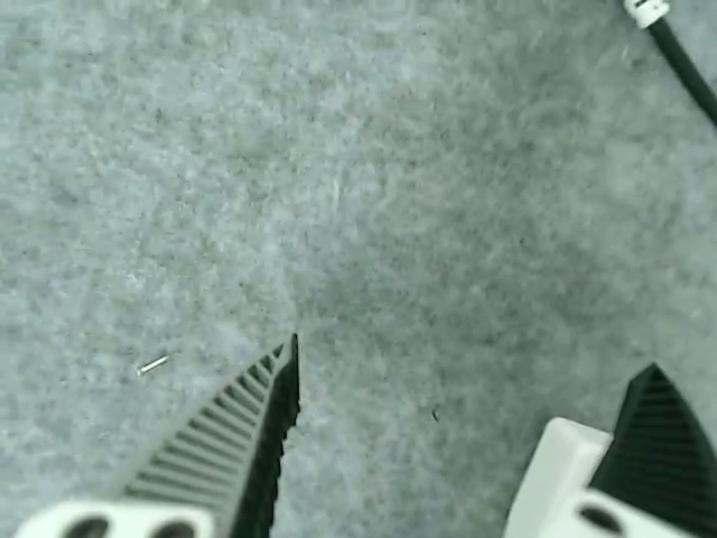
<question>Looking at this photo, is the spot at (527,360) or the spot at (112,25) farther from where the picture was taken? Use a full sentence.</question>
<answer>From the camera's viewpoint, the farther of the spot at (527,360) and the spot at (112,25) is the spot at (527,360).</answer>
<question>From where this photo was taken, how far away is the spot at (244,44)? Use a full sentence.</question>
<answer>The spot at (244,44) has a depth from the camera of 5.3 in.</answer>
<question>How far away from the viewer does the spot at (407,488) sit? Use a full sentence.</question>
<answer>From where the picture was taken, the spot at (407,488) is about 6.7 in away.</answer>
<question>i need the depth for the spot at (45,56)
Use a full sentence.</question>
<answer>Seen from the camera, the spot at (45,56) lies at a depth of 5.3 in.</answer>
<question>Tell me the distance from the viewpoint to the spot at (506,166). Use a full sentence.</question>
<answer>The spot at (506,166) is at a depth of 5.7 in.</answer>
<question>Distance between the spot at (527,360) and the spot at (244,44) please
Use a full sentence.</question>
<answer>The real-world distance between the spot at (527,360) and the spot at (244,44) is approximately 4.9 in.</answer>
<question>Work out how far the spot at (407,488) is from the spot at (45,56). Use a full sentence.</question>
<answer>The distance from the spot at (407,488) to the spot at (45,56) is 6.5 in.</answer>
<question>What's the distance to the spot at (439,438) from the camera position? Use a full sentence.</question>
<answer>The estimated depth of the spot at (439,438) from the camera is 6.5 in.</answer>
